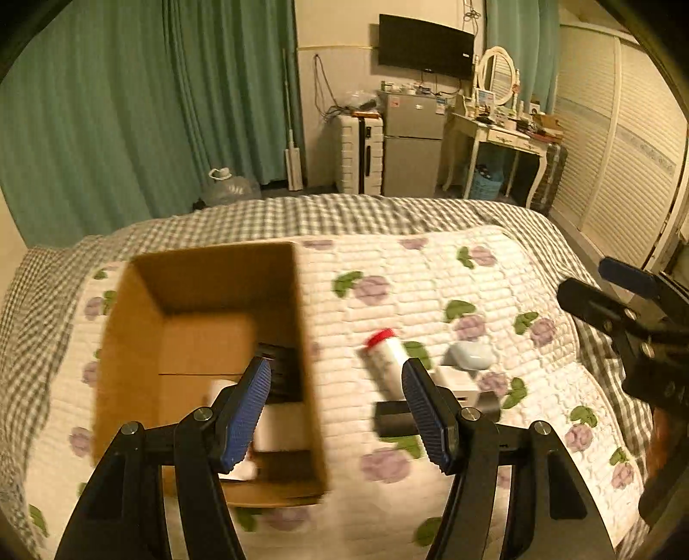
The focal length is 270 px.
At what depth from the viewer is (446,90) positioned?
4.612 feet

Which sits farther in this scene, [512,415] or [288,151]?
[288,151]

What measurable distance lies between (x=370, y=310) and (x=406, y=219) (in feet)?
0.652

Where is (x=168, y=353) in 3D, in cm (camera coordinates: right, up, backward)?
(-19.8, -7.0, -26.7)

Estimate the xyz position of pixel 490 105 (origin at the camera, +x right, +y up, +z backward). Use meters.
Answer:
(1.145, 1.382, -1.313)

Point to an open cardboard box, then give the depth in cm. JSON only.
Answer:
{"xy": [129, 344], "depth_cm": 20.4}

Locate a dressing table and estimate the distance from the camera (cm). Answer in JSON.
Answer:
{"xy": [499, 133], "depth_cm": 124.9}

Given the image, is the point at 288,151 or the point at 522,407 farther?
the point at 288,151

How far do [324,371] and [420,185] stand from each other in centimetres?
174.3

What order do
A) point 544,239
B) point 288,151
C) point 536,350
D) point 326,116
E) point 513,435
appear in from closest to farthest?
point 513,435
point 536,350
point 544,239
point 326,116
point 288,151

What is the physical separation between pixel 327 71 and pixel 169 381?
1.980m

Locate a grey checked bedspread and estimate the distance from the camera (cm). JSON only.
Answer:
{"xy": [345, 211], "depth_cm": 41.7}

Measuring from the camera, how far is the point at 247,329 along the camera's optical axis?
29.4 cm

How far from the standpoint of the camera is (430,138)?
1.423 metres

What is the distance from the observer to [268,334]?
29.1cm

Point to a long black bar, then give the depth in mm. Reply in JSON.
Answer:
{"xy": [392, 420], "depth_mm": 243}

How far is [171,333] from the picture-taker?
11.11 inches

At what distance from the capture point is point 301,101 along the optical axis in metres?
1.517

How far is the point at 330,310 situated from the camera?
318 mm

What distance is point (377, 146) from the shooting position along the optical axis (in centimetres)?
143.8

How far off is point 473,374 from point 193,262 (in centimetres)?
33.5

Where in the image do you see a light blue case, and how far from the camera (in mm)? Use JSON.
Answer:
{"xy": [470, 355], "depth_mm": 267}

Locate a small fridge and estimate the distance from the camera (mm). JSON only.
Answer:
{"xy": [413, 146], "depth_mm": 1455}
